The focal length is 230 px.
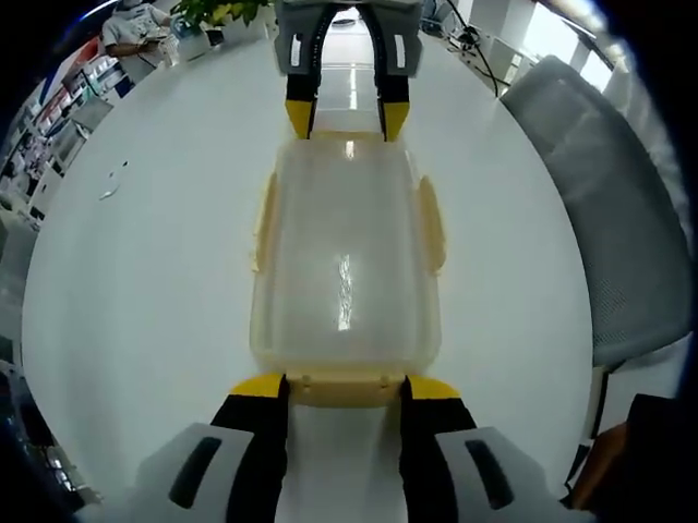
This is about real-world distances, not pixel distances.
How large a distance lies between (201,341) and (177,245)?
8.0cm

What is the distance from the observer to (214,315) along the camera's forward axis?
0.131 m

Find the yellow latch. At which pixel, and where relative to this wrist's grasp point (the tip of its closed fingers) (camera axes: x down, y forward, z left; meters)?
(341, 387), offset (0.006, -0.024, 0.000)

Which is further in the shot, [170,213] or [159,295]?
[170,213]

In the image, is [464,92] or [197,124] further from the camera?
[464,92]

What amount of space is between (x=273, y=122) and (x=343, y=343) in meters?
0.218

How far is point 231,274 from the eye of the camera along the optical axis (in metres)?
0.141

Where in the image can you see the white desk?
(131,283)

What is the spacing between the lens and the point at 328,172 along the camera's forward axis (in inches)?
6.42

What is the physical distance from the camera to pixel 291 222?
5.81 inches

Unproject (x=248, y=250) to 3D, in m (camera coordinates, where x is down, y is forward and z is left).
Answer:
(-0.013, 0.147, 0.067)

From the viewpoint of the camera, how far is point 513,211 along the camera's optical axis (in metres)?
0.164

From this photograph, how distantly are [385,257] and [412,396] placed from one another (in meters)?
0.084

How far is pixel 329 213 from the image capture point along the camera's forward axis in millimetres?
151

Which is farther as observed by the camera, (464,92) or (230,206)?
(464,92)

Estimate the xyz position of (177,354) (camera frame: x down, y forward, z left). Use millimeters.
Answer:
(59, 121, 118)

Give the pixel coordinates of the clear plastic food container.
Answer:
(346, 267)

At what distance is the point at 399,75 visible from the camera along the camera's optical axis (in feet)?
0.370

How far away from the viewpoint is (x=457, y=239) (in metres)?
0.153

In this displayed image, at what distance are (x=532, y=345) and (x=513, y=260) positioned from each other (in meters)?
0.070
